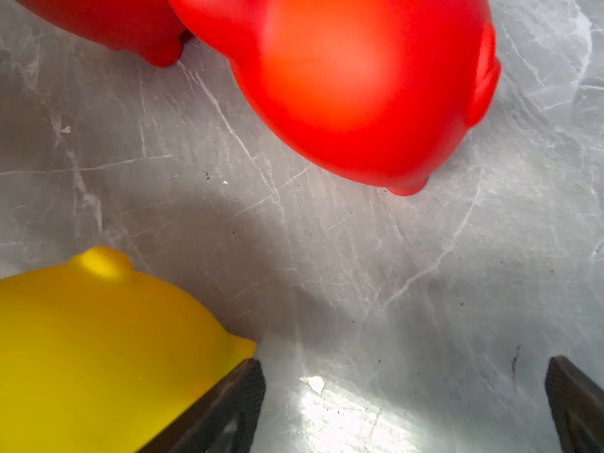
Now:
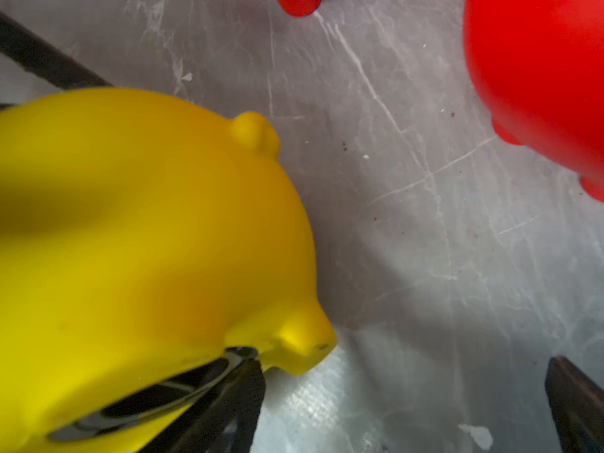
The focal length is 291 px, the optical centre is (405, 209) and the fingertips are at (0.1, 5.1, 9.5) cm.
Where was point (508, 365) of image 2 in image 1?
[335, 327]
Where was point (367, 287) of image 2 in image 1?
[229, 287]
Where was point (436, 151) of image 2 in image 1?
[280, 171]
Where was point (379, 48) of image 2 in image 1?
[233, 89]
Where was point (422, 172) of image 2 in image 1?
[269, 189]
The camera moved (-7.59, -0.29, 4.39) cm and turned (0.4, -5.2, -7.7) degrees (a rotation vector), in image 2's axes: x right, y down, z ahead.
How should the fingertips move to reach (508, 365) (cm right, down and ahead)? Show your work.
Match in image 1: (335, 327)
Lens distortion: small
Without the rotation = (335, 327) rotated by (-0.4, 5.2, 7.7) degrees = (347, 318)
Shift in x = 347 - 508 = -161 px
Pixels from centre = 347 - 405 = -58 px
Depth = (focal length * move right - pixels from centre * move ahead) / shift = (291 * (-7.59) - (-58) * 4.39) / (-161) = (-2208.69 - (-254.62)) / (-161) = -1954.07 / (-161) = 12.1 cm
Right of the camera ≈ 4.4 cm
Down from the camera ≈ 6.0 cm
Offset = (right, down, depth) - fingertips = (4.4, 6.0, 12.1) - (0.1, 5.1, 9.5) = (4.3, 0.9, 2.6) cm
Is that point where the fingertips would close? no
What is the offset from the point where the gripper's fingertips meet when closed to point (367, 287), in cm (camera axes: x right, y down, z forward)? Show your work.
Match in image 1: (229, 287)
Lens distortion: small
Without the rotation = (229, 287) rotated by (-0.4, 5.2, 7.7) degrees = (255, 264)
Shift in x = 255 - 367 = -112 px
Pixels from centre = 255 - 405 = -150 px
Depth = (focal length * move right - pixels from centre * move ahead) / shift = (291 * (-7.59) - (-150) * 4.39) / (-112) = (-2208.69 - (-658.5)) / (-112) = -1550.19 / (-112) = 13.8 cm
Right of the camera ≈ -1.8 cm
Down from the camera ≈ 3.5 cm
Offset = (right, down, depth) - fingertips = (-1.8, 3.5, 13.8) - (0.1, 5.1, 9.5) = (-1.9, -1.6, 4.3) cm
Is that point where the fingertips would close? no
